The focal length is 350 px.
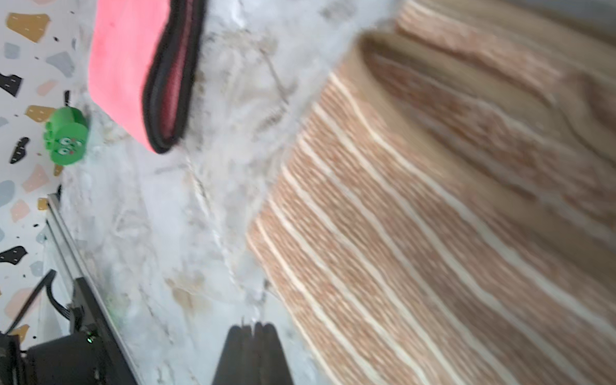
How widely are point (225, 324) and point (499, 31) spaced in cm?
19.5

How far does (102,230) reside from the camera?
1.176ft

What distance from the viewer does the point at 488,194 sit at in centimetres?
10.3

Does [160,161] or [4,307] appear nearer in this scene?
[160,161]

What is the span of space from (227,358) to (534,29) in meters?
0.113

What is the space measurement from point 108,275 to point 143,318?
0.092 meters

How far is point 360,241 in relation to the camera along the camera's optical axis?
0.122 m

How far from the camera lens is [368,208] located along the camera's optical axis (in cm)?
12.0

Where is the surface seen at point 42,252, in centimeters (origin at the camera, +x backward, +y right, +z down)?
(-55.6, -46.1, 9.8)

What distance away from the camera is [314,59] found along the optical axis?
161mm

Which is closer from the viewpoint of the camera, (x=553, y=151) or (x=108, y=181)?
(x=553, y=151)

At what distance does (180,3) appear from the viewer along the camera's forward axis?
20.5cm

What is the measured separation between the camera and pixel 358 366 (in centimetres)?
12.9

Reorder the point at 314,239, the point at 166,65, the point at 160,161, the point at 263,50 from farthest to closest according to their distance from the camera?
the point at 160,161 > the point at 166,65 > the point at 263,50 > the point at 314,239

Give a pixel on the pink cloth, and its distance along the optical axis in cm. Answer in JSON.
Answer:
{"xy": [129, 13], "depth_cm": 24.9}

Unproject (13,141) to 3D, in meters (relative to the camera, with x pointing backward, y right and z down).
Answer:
(-0.464, -0.450, -0.070)

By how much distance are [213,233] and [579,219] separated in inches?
7.01

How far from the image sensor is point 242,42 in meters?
0.193
